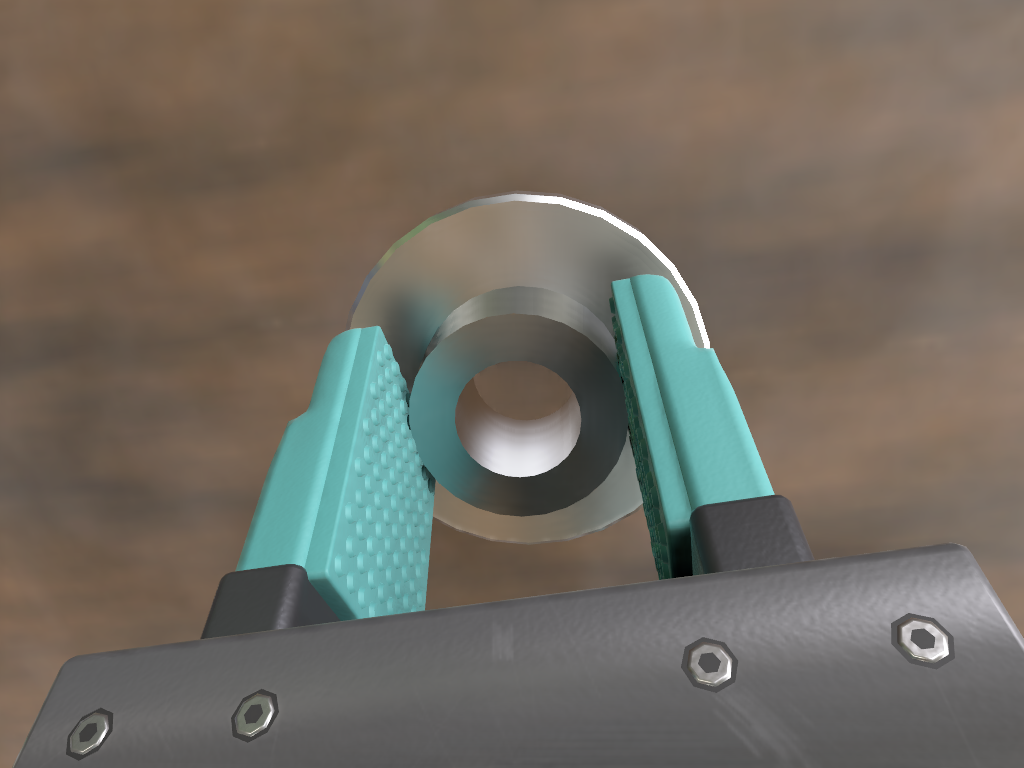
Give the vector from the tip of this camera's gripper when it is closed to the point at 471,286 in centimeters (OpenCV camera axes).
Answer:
(-0.9, -1.9, 0.4)

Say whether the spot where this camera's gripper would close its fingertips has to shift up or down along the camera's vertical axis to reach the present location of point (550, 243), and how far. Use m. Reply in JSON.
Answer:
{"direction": "up", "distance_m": 0.027}

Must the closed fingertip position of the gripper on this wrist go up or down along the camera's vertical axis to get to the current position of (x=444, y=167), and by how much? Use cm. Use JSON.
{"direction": "up", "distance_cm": 5.7}

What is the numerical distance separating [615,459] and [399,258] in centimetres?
5.9

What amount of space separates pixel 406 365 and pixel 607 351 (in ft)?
0.147

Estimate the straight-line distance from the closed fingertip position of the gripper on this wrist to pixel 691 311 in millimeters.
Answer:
38

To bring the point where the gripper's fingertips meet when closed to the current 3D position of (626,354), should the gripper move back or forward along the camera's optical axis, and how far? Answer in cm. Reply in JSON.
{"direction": "back", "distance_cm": 2.9}

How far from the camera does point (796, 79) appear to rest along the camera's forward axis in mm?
164

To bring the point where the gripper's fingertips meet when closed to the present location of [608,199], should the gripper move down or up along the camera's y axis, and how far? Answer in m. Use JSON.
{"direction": "up", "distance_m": 0.048}

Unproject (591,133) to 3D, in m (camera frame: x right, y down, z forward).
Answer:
(0.021, -0.065, 0.172)

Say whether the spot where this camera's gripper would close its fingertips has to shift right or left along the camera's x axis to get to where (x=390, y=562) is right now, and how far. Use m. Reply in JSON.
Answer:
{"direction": "left", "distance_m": 0.020}

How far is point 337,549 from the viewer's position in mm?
87

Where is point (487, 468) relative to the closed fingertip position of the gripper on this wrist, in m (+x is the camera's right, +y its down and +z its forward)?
(-0.005, 0.018, -0.002)

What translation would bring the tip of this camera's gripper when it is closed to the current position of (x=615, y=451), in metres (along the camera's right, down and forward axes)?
(0.019, 0.014, -0.005)

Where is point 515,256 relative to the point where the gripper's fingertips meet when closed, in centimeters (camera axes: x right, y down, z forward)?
(0.0, -2.4, 0.1)

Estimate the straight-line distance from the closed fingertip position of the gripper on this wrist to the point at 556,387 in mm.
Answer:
66

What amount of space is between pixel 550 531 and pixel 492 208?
0.074 m

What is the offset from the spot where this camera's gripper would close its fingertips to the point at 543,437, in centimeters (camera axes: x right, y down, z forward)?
(0.6, 1.3, 1.3)

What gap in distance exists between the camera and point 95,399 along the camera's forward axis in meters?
0.208

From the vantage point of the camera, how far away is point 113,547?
0.744 feet
